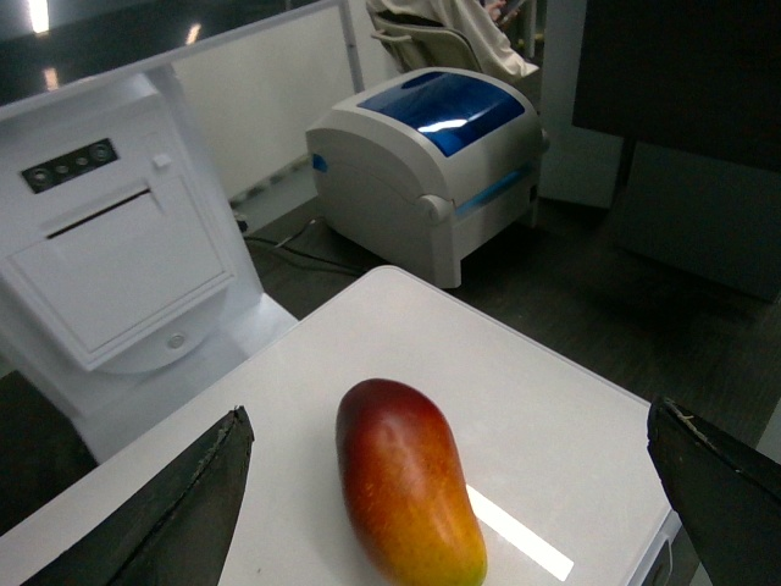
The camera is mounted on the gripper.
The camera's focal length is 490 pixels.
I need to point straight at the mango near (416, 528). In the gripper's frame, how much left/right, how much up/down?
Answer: The gripper should go 1 mm to the left and 128 mm down.
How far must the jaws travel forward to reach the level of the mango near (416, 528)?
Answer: 61 mm ahead.
